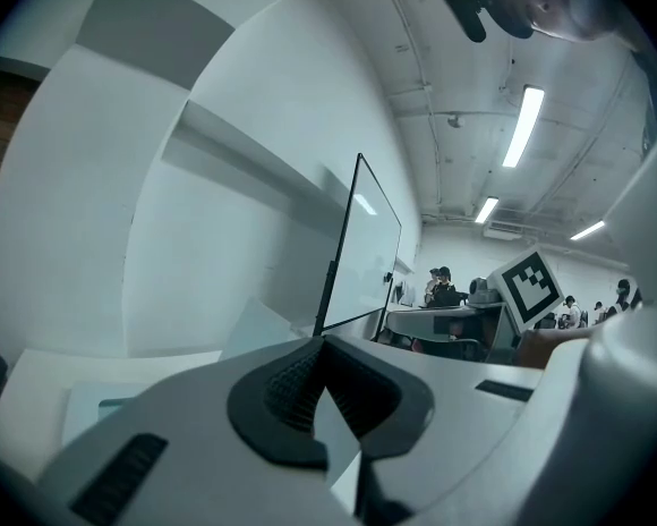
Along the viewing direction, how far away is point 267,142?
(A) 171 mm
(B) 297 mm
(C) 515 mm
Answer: C
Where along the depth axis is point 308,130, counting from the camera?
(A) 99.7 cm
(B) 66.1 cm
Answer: B
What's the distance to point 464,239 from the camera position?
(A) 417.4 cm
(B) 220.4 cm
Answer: A
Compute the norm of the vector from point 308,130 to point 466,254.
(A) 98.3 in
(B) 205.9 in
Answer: B
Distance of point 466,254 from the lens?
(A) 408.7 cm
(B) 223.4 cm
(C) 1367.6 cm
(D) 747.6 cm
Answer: A
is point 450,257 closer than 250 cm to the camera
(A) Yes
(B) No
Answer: B
